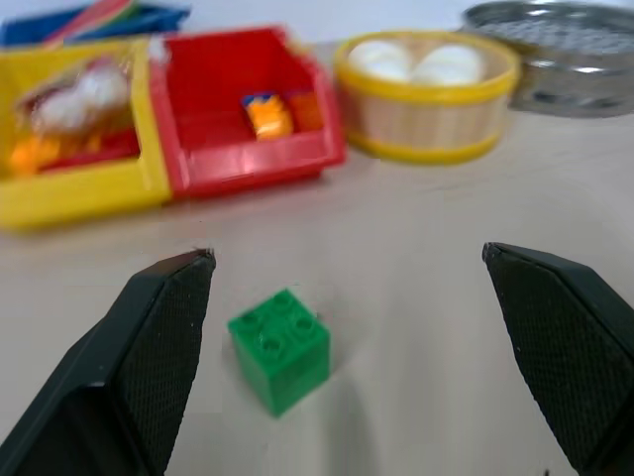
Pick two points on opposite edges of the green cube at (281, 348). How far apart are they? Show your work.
Real size: about 4.6 cm
Edges: (253, 308), (311, 390)
Apparent size = sqrt((311 - 253)^2 + (390 - 308)^2) = 100 px
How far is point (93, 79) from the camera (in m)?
0.285
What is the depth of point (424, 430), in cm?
16.4
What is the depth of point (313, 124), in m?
0.296
